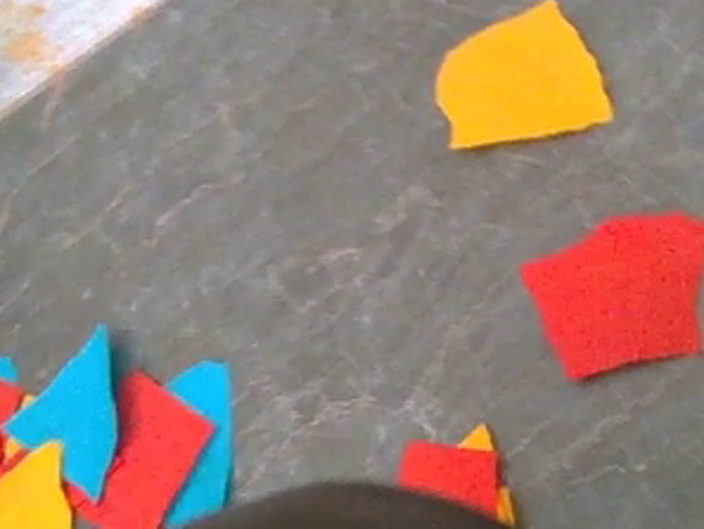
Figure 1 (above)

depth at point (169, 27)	518 mm
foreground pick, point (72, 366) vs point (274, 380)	point (274, 380)
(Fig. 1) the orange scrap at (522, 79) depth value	354 mm
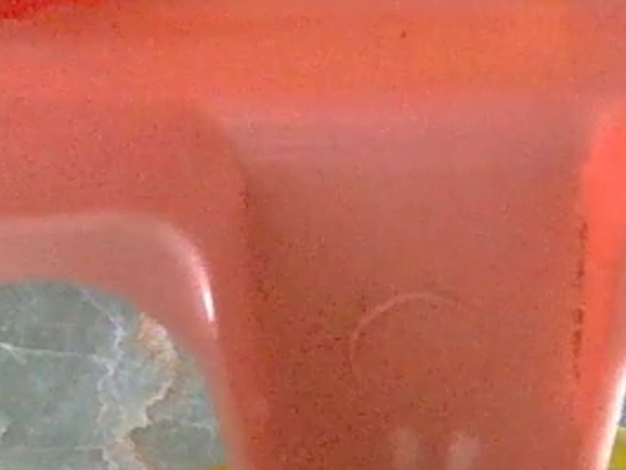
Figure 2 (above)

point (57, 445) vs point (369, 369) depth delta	58 mm
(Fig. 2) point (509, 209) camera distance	66 mm
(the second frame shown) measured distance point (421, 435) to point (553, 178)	26 mm
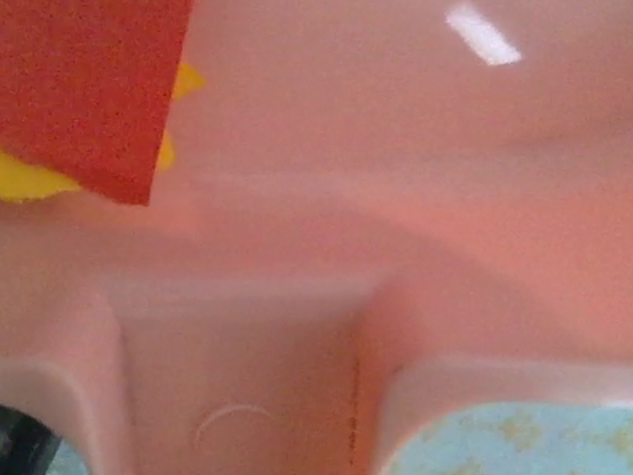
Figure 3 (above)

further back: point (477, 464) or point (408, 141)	point (477, 464)
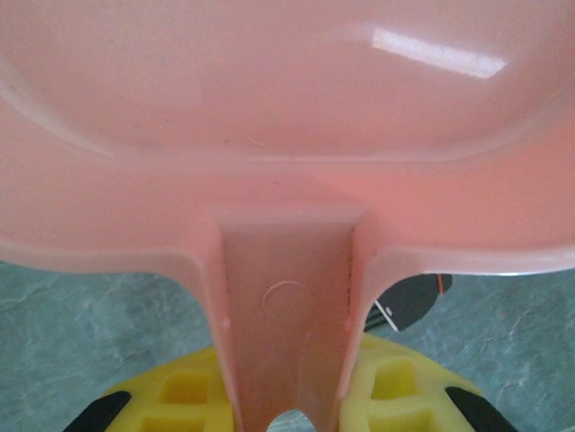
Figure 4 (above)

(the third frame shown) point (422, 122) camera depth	72 mm
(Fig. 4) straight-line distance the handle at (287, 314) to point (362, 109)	43 mm
